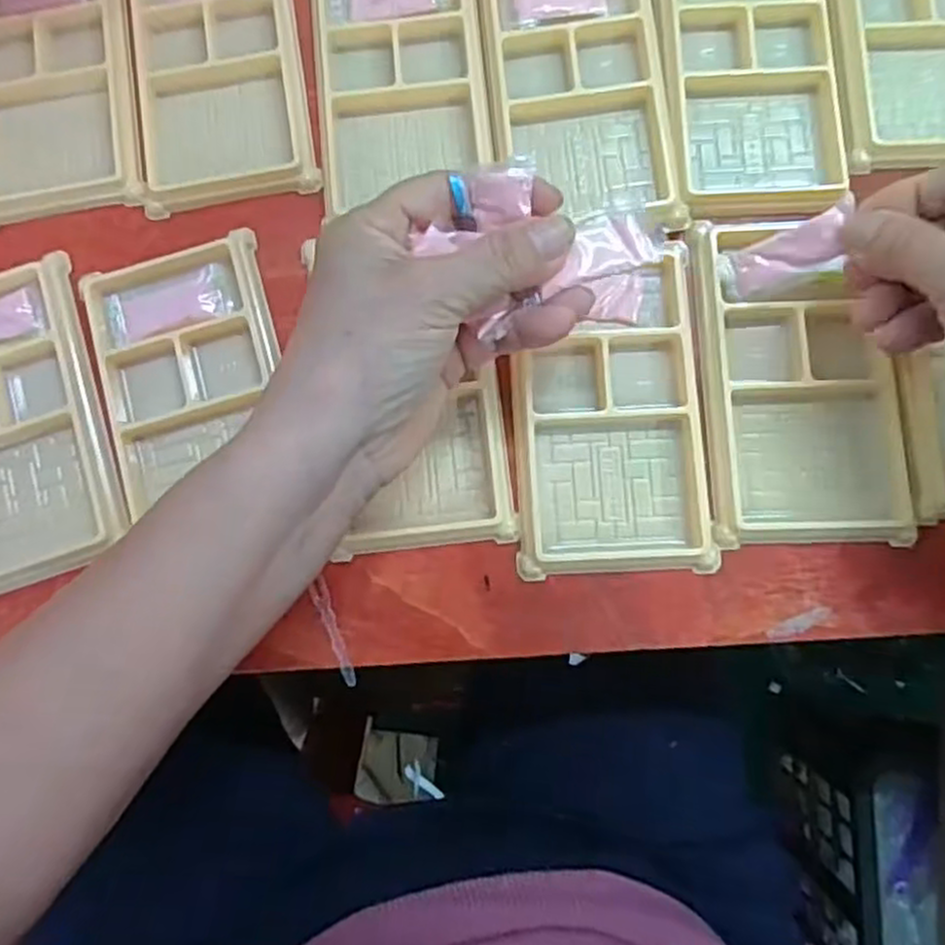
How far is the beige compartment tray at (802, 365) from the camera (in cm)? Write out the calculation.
Edges: (783, 222), (816, 542)
Physical span ≈ 13.3 cm
Apparent span = sqrt((816 - 783)^2 + (542 - 222)^2) = 322 px
Focal length ≈ 750 px
Distance = focal length * physical span / apparent span = 750 * 13.3 / 322 = 31.0 cm
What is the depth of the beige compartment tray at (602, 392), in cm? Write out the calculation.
Edges: (679, 243), (696, 573)
Physical span ≈ 13.9 cm
Apparent span = sqrt((696 - 679)^2 + (573 - 243)^2) = 330 px
Distance = focal length * physical span / apparent span = 750 * 13.9 / 330 = 31.6 cm
